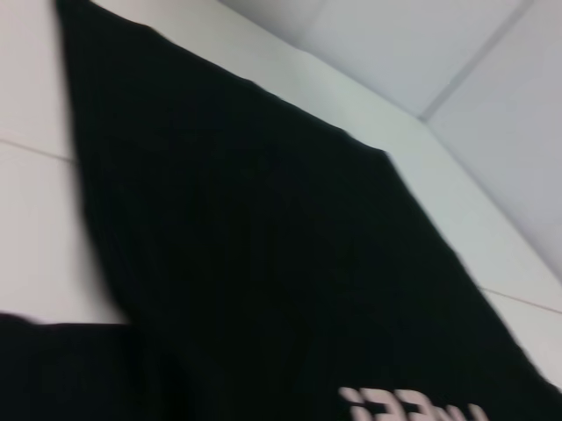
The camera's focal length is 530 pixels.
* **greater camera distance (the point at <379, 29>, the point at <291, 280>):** point at <379, 29>
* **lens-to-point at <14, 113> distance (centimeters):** 35.8
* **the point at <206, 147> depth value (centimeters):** 48.9
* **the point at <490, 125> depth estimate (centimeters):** 115.4
